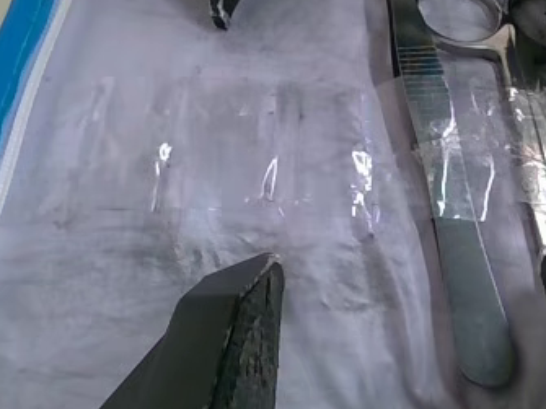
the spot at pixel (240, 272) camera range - 9 centimetres
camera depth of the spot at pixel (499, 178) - 12 centimetres
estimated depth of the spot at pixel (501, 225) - 11 centimetres
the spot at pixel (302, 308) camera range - 10 centimetres
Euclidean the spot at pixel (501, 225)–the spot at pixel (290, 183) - 4 centimetres
